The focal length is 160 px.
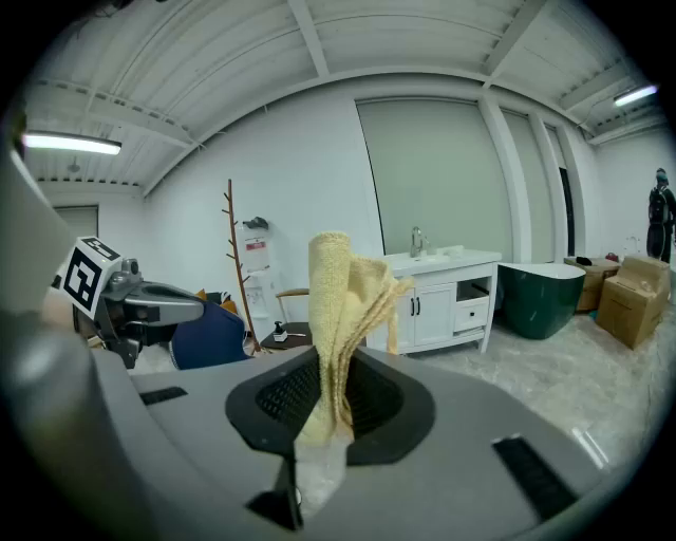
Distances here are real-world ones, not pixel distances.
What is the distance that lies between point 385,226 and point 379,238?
197 millimetres

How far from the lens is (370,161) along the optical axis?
144.1cm

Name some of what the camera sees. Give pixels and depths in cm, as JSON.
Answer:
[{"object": "yellow cloth", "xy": [340, 305], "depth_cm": 9.4}]

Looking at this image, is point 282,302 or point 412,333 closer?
point 412,333

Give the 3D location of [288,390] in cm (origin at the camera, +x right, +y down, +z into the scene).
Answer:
(-2.4, 5.9, 6.4)

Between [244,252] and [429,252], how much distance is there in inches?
66.82

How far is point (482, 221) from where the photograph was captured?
4.453 ft

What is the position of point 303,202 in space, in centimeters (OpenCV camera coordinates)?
(-34.2, -63.5, 146.4)

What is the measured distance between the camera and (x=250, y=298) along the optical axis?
4.658ft

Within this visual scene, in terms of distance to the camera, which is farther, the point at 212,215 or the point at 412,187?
the point at 212,215

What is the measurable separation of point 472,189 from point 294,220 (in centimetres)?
192.9

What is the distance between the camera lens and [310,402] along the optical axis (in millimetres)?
81

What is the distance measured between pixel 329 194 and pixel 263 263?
36.08 inches

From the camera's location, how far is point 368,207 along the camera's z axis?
1391mm

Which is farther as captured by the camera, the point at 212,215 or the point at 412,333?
the point at 212,215

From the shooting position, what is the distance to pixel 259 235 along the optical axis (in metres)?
1.411

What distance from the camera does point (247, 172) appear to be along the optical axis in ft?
4.955

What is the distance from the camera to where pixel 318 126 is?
4.366 ft
